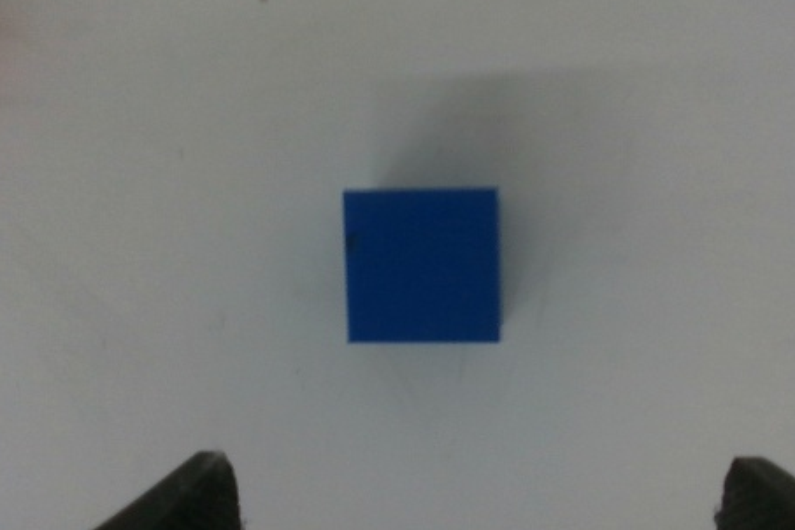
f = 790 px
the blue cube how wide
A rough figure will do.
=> 0.05 m
